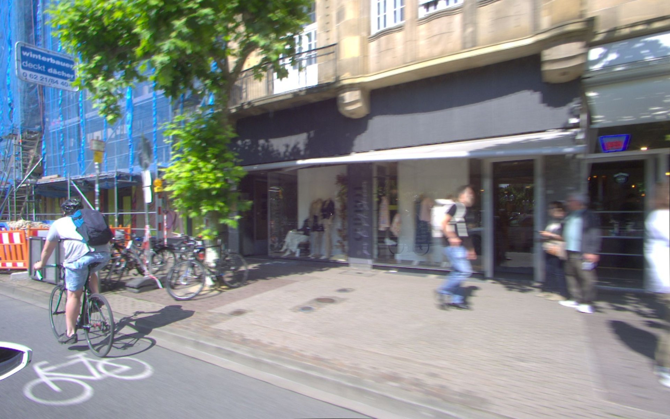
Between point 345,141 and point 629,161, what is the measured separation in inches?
227

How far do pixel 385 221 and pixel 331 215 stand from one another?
1686 millimetres

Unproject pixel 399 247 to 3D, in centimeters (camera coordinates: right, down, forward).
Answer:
(166, 77, 886)

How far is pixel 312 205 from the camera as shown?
9895mm

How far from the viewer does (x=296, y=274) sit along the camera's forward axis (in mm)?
8005

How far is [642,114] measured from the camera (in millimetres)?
4869

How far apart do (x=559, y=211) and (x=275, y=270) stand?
6191 mm

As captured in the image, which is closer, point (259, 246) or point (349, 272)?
point (349, 272)

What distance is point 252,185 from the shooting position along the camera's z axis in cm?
1124

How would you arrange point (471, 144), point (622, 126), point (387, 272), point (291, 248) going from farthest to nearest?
point (291, 248)
point (387, 272)
point (471, 144)
point (622, 126)

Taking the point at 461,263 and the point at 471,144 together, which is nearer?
the point at 461,263

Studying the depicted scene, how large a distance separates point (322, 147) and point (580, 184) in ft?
18.5

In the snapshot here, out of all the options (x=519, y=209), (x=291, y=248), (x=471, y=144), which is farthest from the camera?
(x=519, y=209)

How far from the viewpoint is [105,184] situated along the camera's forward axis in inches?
445

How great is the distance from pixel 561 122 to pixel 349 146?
14.4 feet

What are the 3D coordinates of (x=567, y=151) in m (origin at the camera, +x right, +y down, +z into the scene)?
(3.19, -0.85, 4.70)

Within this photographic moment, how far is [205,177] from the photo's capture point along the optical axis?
248 inches

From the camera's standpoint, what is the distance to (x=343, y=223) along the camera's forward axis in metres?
9.31

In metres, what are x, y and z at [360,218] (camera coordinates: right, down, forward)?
(0.61, 0.05, 8.44)

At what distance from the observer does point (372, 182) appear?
8.23 meters

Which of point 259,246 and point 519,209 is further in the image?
point 519,209

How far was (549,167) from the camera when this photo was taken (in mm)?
6359

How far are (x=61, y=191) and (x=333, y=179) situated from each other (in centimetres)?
1215
